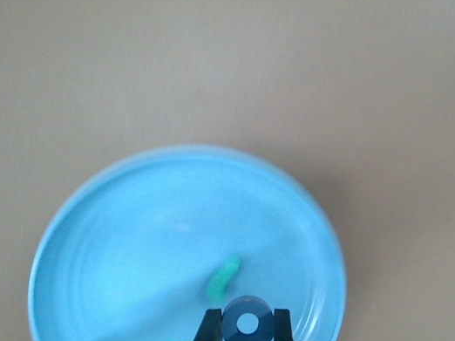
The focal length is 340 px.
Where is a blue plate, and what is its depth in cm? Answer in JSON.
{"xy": [130, 253], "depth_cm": 22.2}
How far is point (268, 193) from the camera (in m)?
0.220
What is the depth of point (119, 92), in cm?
21.3
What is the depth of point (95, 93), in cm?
21.1
